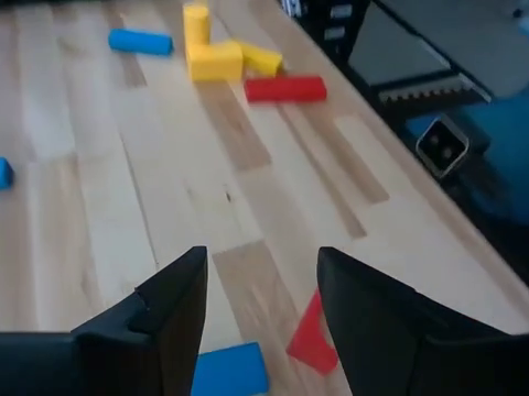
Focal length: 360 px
Would the tool's pointing direction hit within 0.032 m of the red block at <301, 88>? (yes/no)
no

Would the tool's pointing direction hit within 0.03 m of the yellow block at <215, 61>? (yes/no)
no

How far is it, along the gripper's heading, from the fingertips to the red block at <301, 88>? (in m) Just the number.
0.319

Find the left/right offset of the blue block at <127, 40> relative to the tips of the gripper. (in m) Just the number. Use signs: + is right.
-0.139

